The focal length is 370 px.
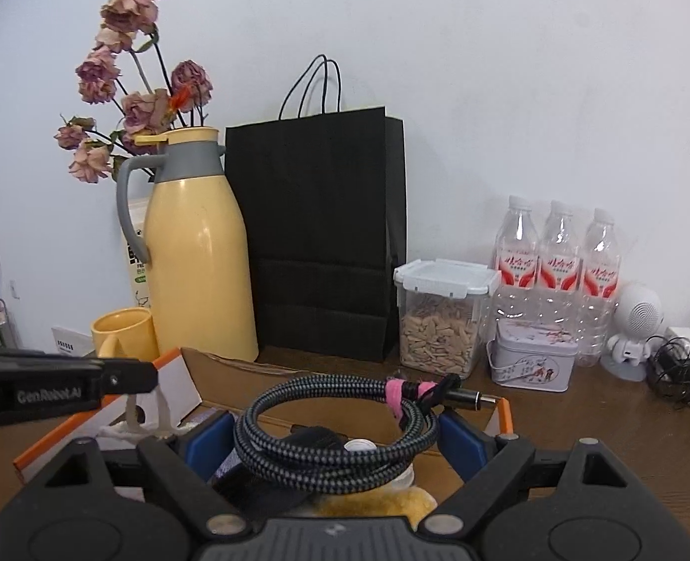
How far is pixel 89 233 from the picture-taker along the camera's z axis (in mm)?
825

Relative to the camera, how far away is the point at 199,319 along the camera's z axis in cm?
41.7

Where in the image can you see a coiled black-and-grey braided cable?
[336, 432]

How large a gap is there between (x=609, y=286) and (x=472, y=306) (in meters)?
0.22

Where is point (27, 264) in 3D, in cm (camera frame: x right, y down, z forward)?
(-119.3, -11.1, 101.8)

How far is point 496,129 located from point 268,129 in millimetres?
319

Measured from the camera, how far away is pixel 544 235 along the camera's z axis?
18.13 inches

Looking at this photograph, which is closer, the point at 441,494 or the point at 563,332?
the point at 441,494

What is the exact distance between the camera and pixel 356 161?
437 millimetres

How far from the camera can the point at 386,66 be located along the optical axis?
497 millimetres

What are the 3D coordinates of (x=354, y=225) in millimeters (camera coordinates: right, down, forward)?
(11, -69, 459)

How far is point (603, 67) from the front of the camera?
0.38 meters

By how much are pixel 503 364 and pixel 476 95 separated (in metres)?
0.37

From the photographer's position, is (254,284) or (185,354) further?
(254,284)

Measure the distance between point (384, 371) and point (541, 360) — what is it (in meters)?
0.20

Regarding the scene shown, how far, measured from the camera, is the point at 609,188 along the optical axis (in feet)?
1.39

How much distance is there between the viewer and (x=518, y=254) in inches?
18.01

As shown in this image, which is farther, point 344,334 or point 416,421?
point 344,334
